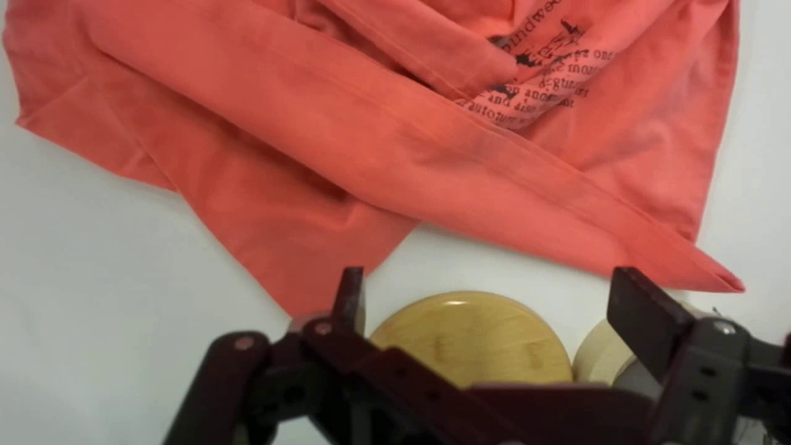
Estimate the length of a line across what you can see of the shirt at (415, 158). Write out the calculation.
True size ≈ 38.5 cm
Edges: (85, 158), (714, 158)
Apparent size = 714 - 85 = 629 px
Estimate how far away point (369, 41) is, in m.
0.233
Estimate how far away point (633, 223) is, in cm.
29.5
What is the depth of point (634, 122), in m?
0.275
